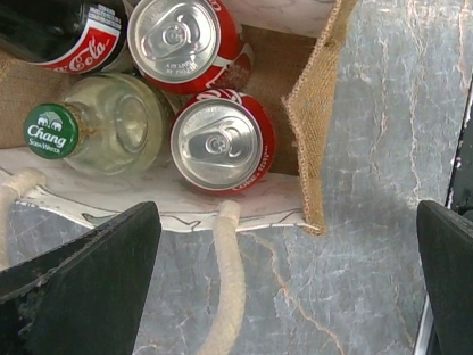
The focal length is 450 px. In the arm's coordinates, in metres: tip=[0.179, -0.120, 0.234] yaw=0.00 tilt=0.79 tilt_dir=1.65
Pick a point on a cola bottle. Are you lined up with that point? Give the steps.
Cola bottle: at (41, 9)
Where the gripper would land if it went straight down: (298, 178)
Error right in the picture ≈ -0.114 m
Error up in the picture ≈ 0.080 m
Picture right, in the arm's axes = (cos(yaw), sin(yaw)) = (cos(0.00), sin(0.00)) = (1.000, 0.000)
Picture up, in the arm's axes = (-sin(yaw), cos(yaw)) = (0.000, 1.000)
Move = error right × picture right + error up × picture up = -0.114 × (1.000, 0.000) + 0.080 × (0.000, 1.000) = (-0.114, 0.080) m
New position = tip + move = (0.179, -0.120) + (-0.114, 0.080) = (0.065, -0.040) m
Length of the move = √((-0.114)² + 0.080²) = 0.139 m
Lined up (within 0.02 m)? 0.139 ≥ 0.02, so no
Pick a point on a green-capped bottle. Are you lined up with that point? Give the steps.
Green-capped bottle: at (109, 126)
Where the gripper would land if it went straight down: (298, 178)
Error right in the picture ≈ -0.104 m
Error up in the picture ≈ 0.025 m
Picture right, in the arm's axes = (cos(yaw), sin(yaw)) = (cos(0.00), sin(0.00)) = (1.000, 0.000)
Picture up, in the arm's axes = (-sin(yaw), cos(yaw)) = (0.000, 1.000)
Move = error right × picture right + error up × picture up = -0.104 × (1.000, 0.000) + 0.025 × (0.000, 1.000) = (-0.104, 0.025) m
New position = tip + move = (0.179, -0.120) + (-0.104, 0.025) = (0.075, -0.095) m
Length of the move = √((-0.104)² + 0.025²) = 0.107 m
Lined up (within 0.02 m)? 0.107 ≥ 0.02, so no
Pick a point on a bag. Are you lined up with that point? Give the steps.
Bag: at (293, 10)
Where the gripper would land if it went straight down: (298, 178)
Error right in the picture ≈ -0.006 m
Error up in the picture ≈ 0.094 m
Picture right, in the arm's axes = (cos(yaw), sin(yaw)) = (cos(0.00), sin(0.00)) = (1.000, 0.000)
Picture up, in the arm's axes = (-sin(yaw), cos(yaw)) = (0.000, 1.000)
Move = error right × picture right + error up × picture up = -0.006 × (1.000, 0.000) + 0.094 × (0.000, 1.000) = (-0.006, 0.094) m
New position = tip + move = (0.179, -0.120) + (-0.006, 0.094) = (0.173, -0.026) m
Length of the move = √((-0.006)² + 0.094²) = 0.094 m
Lined up (within 0.02 m)? 0.094 ≥ 0.02, so no
